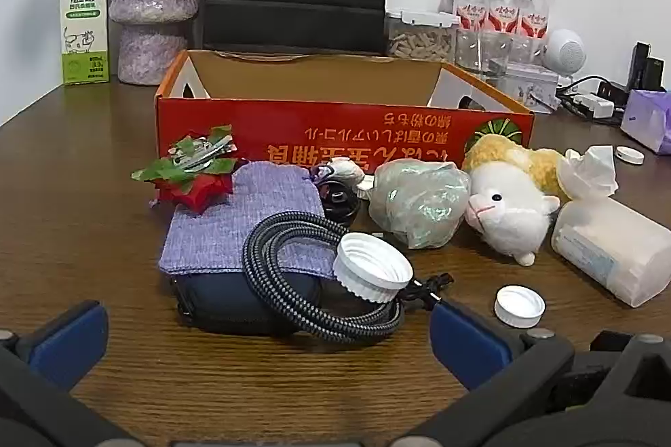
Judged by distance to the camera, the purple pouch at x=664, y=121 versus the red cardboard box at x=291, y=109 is farther.
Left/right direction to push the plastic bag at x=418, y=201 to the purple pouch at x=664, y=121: right.
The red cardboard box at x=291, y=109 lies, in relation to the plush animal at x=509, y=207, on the left side of it in the image.
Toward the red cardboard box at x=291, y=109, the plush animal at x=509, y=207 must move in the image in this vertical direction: up.
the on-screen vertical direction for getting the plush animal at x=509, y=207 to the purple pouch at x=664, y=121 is up
